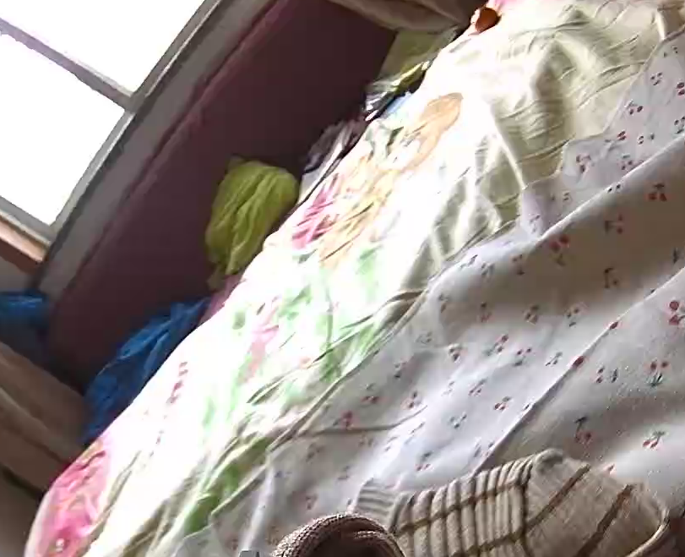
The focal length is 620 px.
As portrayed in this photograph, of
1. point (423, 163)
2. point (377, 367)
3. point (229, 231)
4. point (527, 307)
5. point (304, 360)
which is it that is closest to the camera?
point (527, 307)

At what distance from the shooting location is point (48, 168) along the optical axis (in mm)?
2286

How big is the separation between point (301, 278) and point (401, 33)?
1263 mm

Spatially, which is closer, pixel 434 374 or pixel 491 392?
pixel 491 392

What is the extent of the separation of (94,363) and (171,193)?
0.728 metres

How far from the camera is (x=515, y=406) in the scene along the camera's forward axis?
34.1cm

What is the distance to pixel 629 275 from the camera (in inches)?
13.05

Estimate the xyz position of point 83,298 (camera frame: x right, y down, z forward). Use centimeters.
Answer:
(-94.3, 5.0, 217.4)

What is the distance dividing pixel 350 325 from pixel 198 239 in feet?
5.263

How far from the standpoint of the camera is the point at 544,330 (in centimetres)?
37.0

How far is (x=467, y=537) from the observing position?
0.926 ft

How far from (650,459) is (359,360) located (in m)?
0.295

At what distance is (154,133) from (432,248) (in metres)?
1.816

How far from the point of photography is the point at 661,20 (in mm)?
436

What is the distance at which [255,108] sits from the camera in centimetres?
196.1

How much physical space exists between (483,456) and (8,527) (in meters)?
2.374

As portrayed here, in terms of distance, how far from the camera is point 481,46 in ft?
2.540

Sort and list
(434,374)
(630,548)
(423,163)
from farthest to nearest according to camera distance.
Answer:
1. (423,163)
2. (434,374)
3. (630,548)

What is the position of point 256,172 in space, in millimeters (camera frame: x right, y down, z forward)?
(-256, -330, 1904)

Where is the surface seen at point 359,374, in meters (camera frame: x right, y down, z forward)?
(0.014, 0.075, 0.497)

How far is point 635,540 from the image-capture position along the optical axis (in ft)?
0.698

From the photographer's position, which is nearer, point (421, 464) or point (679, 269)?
point (679, 269)

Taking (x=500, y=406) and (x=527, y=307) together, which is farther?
(x=527, y=307)
